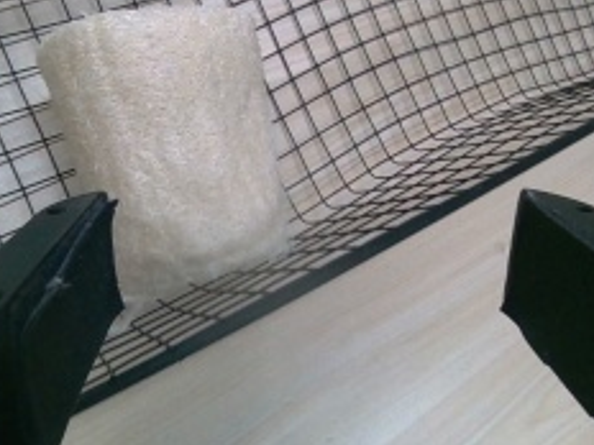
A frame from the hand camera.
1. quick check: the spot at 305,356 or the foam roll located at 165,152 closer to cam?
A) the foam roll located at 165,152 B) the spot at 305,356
A
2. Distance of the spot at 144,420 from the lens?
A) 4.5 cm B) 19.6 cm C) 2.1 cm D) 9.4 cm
B
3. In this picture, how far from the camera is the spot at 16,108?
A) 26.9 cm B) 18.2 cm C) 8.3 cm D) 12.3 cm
B
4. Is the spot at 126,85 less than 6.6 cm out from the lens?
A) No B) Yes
A
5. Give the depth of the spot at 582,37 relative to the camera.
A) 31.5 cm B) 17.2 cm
A
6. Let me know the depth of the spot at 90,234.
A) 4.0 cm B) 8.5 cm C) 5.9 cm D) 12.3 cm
B
